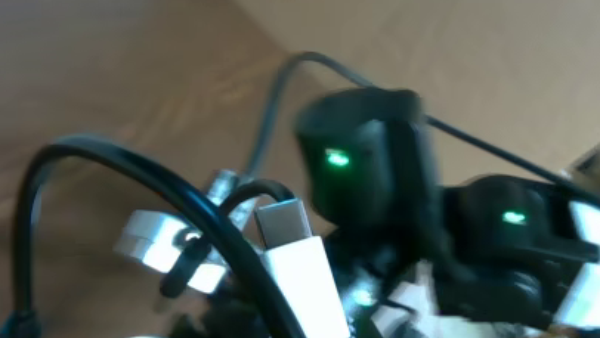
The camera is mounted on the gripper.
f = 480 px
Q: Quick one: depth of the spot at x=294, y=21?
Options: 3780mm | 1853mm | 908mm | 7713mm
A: 908mm
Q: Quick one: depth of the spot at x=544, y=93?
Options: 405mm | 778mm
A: 778mm
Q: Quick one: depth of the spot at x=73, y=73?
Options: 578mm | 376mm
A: 578mm
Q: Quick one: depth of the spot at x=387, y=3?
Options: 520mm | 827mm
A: 827mm
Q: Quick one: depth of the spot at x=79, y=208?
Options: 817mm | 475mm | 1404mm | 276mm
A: 475mm
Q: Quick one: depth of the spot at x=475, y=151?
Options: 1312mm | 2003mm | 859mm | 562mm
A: 859mm
